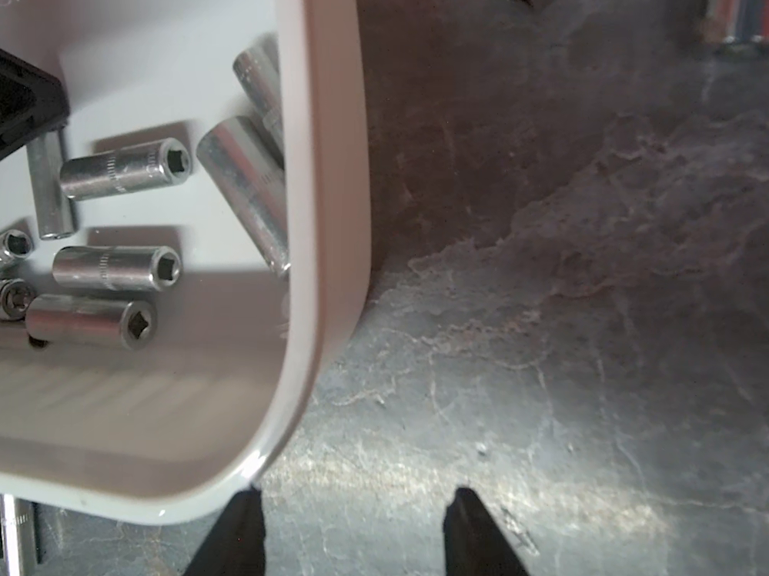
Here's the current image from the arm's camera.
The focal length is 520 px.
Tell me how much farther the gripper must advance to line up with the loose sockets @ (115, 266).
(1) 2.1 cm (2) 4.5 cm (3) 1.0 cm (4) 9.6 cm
4
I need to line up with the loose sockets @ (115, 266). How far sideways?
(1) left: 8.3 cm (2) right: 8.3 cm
1
